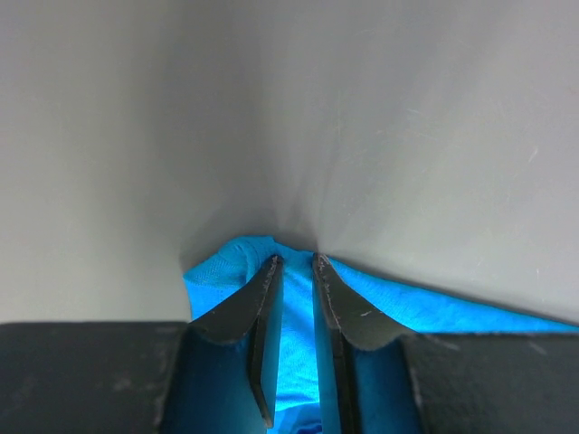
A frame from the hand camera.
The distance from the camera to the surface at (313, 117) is 12.5cm.
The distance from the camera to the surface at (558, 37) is 11.5cm.
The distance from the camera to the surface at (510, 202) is 14.7cm.
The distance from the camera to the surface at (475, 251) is 16.0cm.
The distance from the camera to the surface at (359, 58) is 11.5cm.
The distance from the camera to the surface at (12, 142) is 12.4cm.
